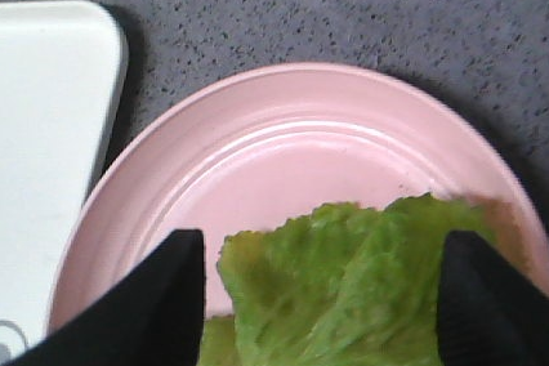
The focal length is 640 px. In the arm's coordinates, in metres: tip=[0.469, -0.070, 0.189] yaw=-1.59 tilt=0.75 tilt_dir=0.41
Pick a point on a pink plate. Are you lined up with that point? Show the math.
Pink plate: pixel (272, 143)
Spot straight below the gripper: (429, 296)
Offset right in the image: about -0.067 m
Offset up in the image: about 0.063 m
Image right, in the arm's axes = (cos(yaw), sin(yaw)) = (cos(-1.59), sin(-1.59)) = (-0.019, -1.000)
Image up, in the arm's axes = (-sin(yaw), cos(yaw)) = (1.000, -0.019)
Move = offset right * image right + offset up * image up = -0.067 * (-0.019, -1.000) + 0.063 * (1.000, -0.019) = (0.064, 0.066) m
New position = tip + move = (0.469, -0.070) + (0.064, 0.066) = (0.533, -0.004) m
Length of the move = sqrt(0.064^2 + 0.066^2) = 0.092 m
Lined up (within 0.02 m)? 0.092 >= 0.02, so no
